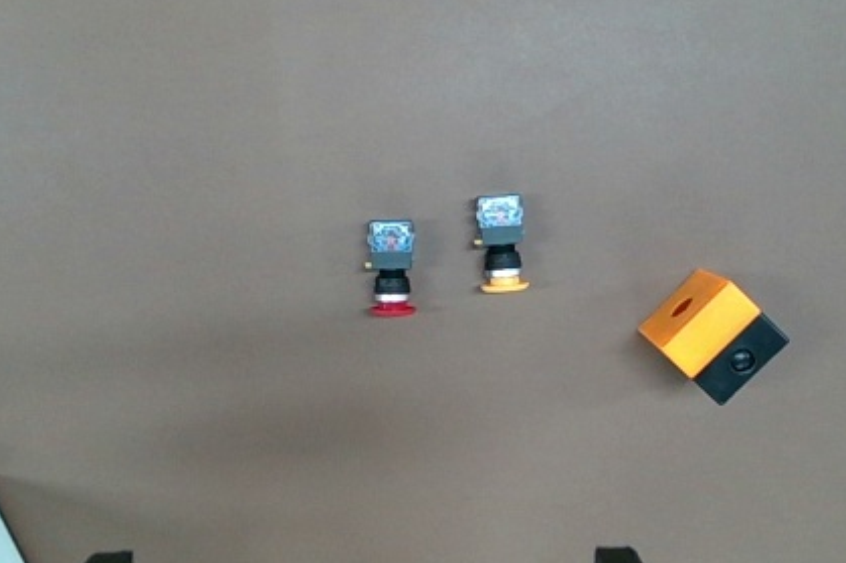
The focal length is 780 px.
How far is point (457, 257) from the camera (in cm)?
64.9
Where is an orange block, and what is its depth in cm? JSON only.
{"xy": [705, 315], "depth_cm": 57.4}
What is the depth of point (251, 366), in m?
0.667
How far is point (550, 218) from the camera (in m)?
0.642
